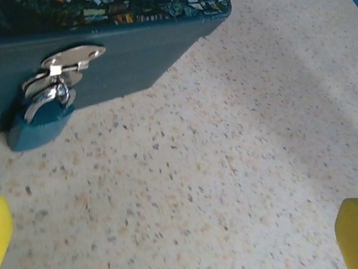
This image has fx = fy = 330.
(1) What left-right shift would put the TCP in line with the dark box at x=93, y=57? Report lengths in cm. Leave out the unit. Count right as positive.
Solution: -2.8
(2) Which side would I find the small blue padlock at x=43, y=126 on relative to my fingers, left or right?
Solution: left
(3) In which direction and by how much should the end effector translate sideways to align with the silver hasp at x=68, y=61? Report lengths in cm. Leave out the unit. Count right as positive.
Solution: -3.5
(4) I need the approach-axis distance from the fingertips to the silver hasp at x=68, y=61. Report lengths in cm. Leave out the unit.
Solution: 3.3
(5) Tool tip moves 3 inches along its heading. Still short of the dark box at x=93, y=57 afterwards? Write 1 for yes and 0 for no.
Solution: 0
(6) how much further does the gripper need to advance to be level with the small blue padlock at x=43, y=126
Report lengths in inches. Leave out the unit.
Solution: 1.8
